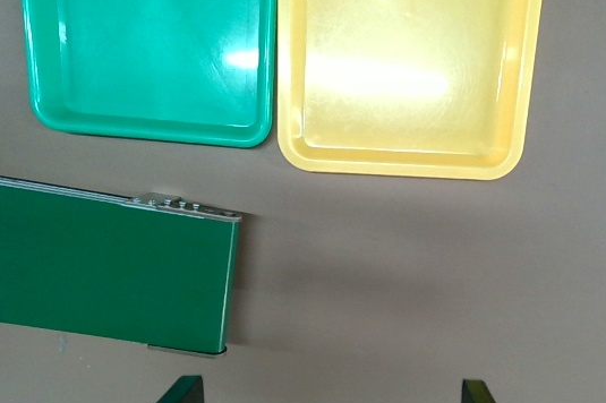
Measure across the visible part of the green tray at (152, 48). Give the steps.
Real span ≈ 25.0 cm
Edge pixels: (27, 52), (273, 52)
Span in the image = 273 − 27 = 246 px
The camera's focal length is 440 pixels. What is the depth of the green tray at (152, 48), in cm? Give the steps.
Depth = focal length × real span / span in the image = 440 × 25.0 / 246 = 44.7 cm
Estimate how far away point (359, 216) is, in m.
0.515
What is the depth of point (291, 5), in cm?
43.8
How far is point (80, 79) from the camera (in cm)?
47.4
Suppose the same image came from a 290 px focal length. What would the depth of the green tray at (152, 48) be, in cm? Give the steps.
Depth = focal length × real span / span in the image = 290 × 25.0 / 246 = 29.5 cm
